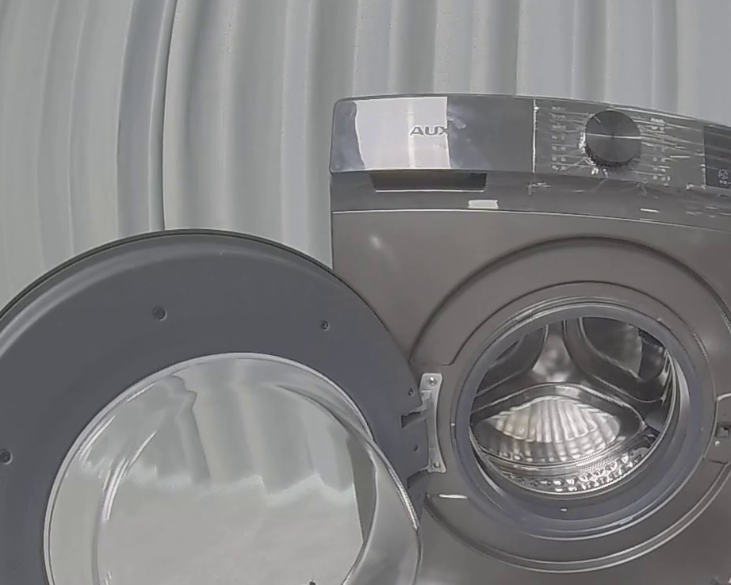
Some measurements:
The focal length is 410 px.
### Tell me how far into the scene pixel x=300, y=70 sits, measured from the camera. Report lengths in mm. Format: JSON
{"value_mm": 989}

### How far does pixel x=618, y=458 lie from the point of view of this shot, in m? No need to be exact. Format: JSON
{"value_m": 0.53}

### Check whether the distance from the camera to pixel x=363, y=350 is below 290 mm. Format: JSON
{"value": false}

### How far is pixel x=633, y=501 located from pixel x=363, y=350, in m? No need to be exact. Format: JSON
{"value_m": 0.42}

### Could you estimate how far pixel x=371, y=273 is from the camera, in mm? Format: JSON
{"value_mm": 474}

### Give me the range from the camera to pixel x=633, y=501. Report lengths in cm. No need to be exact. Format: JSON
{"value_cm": 42}

